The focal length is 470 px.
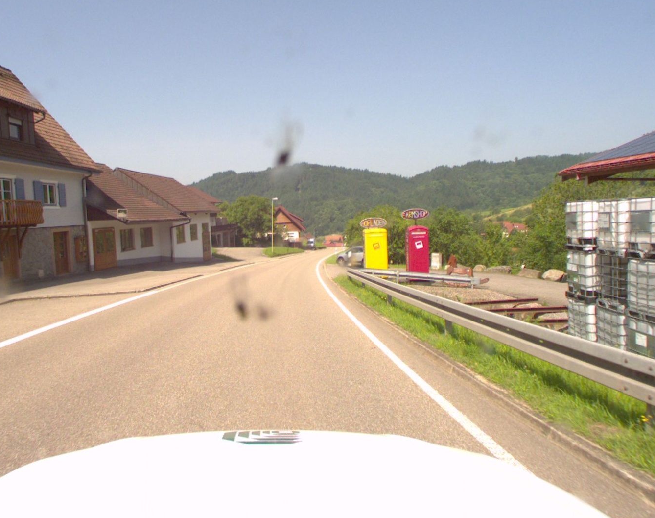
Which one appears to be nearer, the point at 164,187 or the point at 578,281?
the point at 578,281

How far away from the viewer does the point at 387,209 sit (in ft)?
181

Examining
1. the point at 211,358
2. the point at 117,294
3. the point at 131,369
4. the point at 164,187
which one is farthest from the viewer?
the point at 164,187

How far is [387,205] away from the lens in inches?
1949

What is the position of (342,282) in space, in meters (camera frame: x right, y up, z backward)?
(0.40, -0.92, -19.05)

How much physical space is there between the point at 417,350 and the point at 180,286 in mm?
13964

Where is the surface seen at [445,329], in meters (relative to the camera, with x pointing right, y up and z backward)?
(1.73, -1.07, -7.77)

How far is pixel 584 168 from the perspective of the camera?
2377cm

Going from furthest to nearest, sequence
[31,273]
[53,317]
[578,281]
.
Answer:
[31,273] → [578,281] → [53,317]

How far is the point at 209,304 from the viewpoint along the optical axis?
13.0 m

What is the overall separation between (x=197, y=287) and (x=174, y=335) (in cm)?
1066

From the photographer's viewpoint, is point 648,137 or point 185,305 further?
point 648,137

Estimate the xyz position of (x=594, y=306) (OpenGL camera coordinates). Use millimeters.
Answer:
(5881, -1055, -11940)

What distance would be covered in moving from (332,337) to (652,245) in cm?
621

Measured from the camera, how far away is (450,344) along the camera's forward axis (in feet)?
23.3

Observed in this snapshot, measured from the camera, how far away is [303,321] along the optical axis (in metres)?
10.2

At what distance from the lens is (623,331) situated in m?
10.9

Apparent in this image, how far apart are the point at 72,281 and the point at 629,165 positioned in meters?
24.8

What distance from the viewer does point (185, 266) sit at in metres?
35.1

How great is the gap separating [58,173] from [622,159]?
2673cm

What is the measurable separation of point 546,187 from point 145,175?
3658 cm

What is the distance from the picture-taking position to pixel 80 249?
25.2 m

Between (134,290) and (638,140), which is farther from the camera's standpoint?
(638,140)
